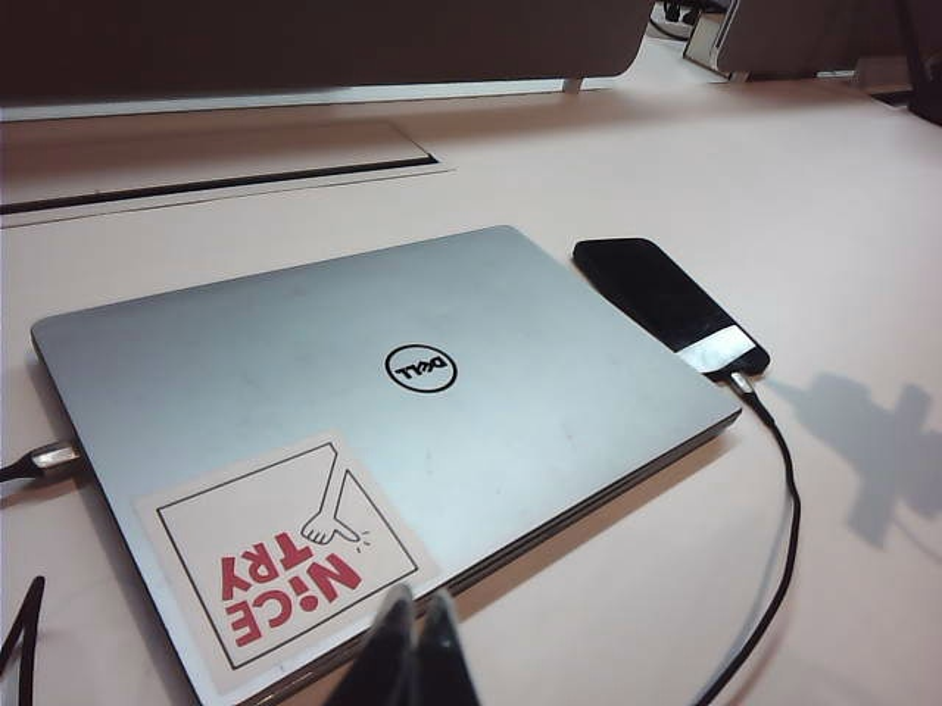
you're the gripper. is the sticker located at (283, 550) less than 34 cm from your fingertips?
Yes.
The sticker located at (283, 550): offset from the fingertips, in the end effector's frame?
Left 7.2 cm, down 11.9 cm, forward 13.1 cm.
